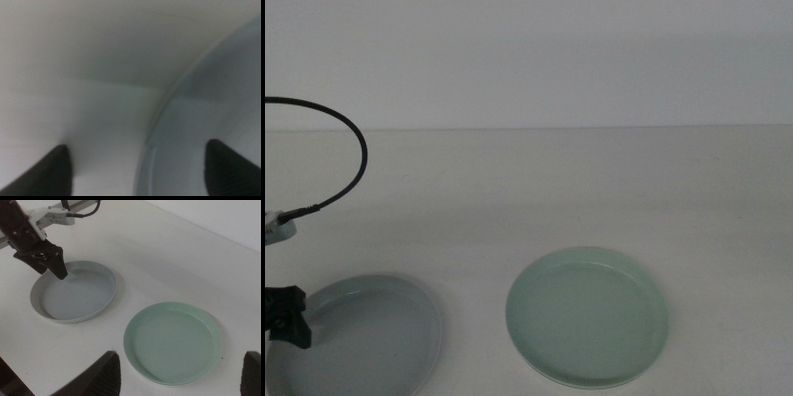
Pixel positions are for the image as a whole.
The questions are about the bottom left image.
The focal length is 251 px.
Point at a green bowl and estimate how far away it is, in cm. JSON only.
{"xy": [172, 342], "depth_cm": 48.8}
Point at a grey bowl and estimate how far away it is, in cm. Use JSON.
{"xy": [77, 291], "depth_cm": 57.6}
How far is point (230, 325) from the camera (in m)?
0.52
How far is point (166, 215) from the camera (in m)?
0.80
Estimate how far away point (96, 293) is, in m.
0.57
